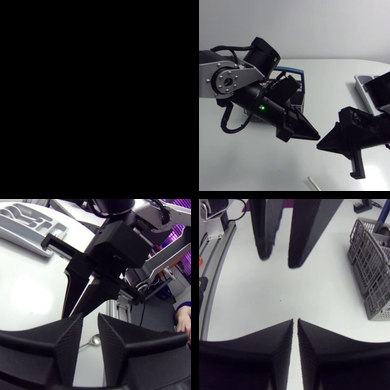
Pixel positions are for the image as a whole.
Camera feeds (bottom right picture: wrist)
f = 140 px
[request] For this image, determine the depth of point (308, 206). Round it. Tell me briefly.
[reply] I'd estimate 0.06 m.
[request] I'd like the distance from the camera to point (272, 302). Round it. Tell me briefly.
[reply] It's roughly 0.28 m from the lens.
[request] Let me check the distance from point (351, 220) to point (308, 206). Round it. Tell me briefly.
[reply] Around 0.57 m, point to point.
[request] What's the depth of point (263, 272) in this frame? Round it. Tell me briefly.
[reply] That's 0.32 m.
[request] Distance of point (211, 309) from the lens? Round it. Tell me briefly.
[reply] That's 0.26 m.
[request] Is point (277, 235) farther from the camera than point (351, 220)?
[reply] no
